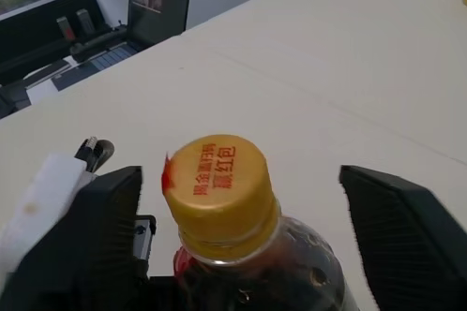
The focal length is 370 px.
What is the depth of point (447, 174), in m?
0.281
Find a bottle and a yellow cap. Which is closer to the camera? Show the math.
Bottle: at (265, 296), depth: about 10.8 cm
Yellow cap: at (218, 189), depth: about 8.7 cm
Depths: 8.7 < 10.8
Closer to the camera: yellow cap
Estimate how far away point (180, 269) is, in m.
0.123
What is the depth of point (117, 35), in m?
1.049
